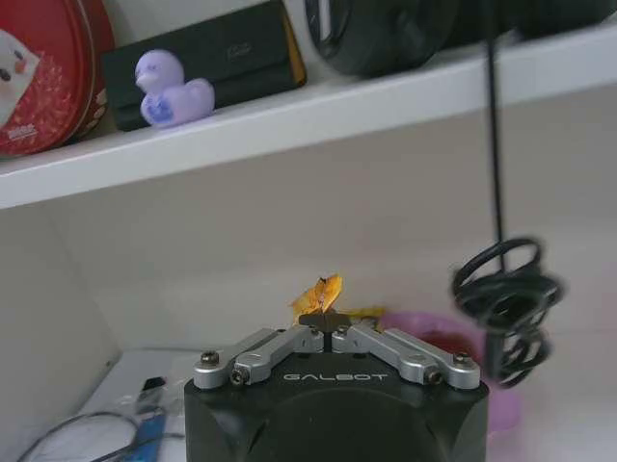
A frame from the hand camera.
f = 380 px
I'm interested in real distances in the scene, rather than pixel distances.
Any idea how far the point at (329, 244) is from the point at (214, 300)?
20.6 centimeters

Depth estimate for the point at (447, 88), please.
17.2 centimeters

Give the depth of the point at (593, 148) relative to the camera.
40.1 centimeters

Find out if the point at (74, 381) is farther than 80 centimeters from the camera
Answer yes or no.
no

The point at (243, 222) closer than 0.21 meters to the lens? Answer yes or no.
no

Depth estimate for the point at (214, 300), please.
57.9 centimeters

